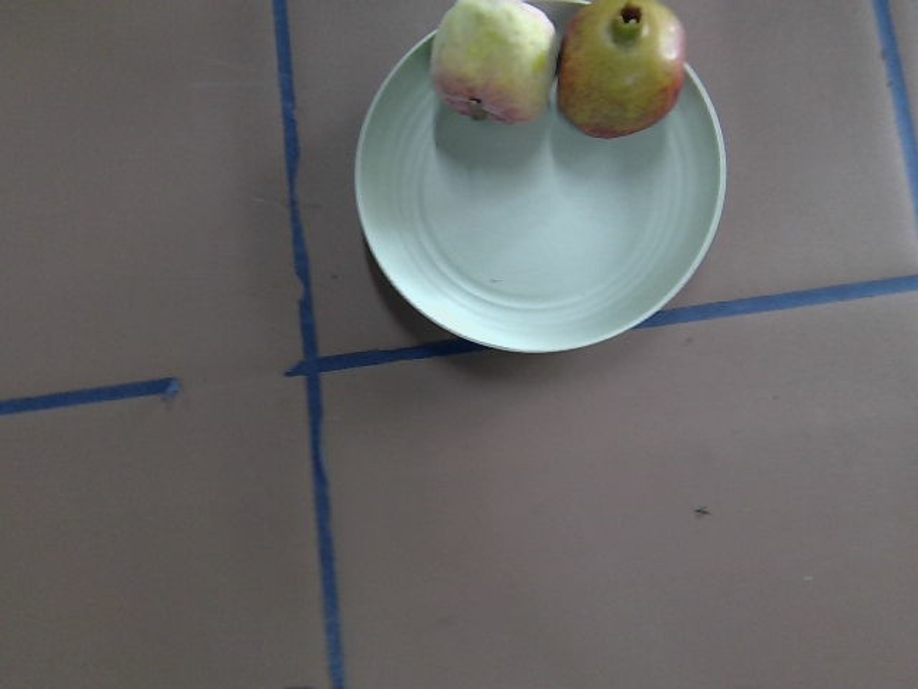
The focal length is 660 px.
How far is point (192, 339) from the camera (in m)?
0.445
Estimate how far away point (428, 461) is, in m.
0.430
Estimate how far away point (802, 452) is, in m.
0.417
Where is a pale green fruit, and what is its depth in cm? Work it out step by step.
Pixel: (495, 46)
Edges: (431, 51), (554, 66)
Span in the image = sqrt((554 - 431)^2 + (66 - 51)^2) = 124 px
True span: about 7.1 cm
Depth = focal length * true span / span in the image = 660 * 7.1 / 124 = 37.8 cm
